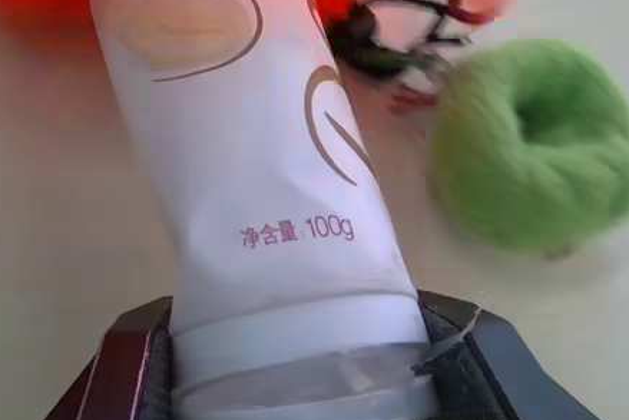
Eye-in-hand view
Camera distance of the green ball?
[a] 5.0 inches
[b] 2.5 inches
[a]
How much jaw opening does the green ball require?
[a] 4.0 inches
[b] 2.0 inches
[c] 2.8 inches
[b]
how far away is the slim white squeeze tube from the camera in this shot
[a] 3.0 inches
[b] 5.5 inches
[a]
